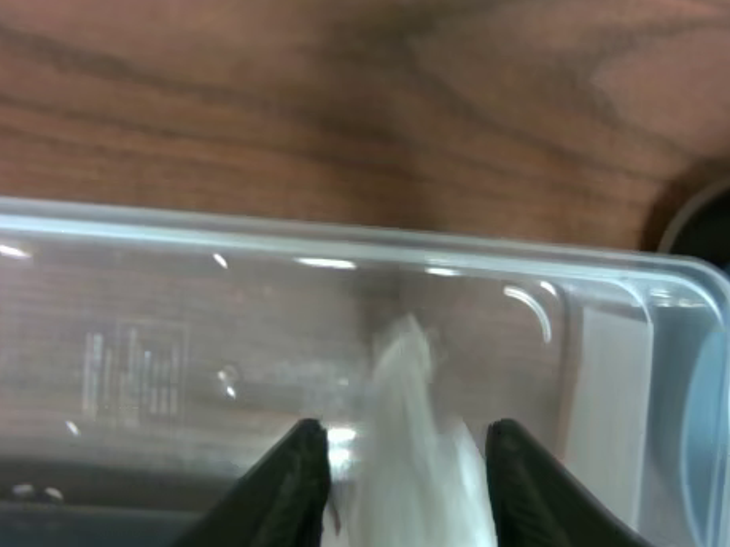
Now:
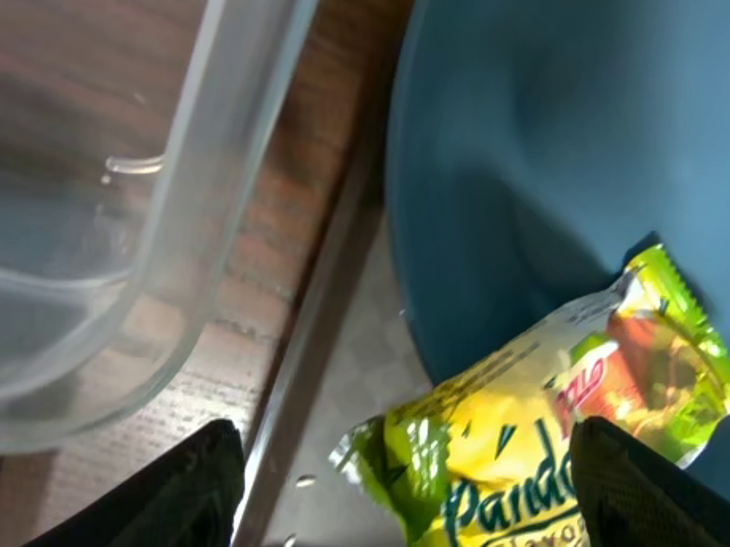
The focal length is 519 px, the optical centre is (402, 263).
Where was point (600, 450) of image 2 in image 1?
on the gripper
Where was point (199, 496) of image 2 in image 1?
on the gripper
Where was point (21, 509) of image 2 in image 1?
out of view
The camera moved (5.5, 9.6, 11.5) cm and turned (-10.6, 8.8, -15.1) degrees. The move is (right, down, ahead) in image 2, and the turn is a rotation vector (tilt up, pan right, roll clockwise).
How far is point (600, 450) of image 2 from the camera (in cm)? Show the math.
In image 1: it moves with the camera, so can't triangulate
Estimated depth ≈ 8.4 cm
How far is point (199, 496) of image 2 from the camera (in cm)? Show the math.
In image 1: it moves with the camera, so can't triangulate
Estimated depth ≈ 7.7 cm
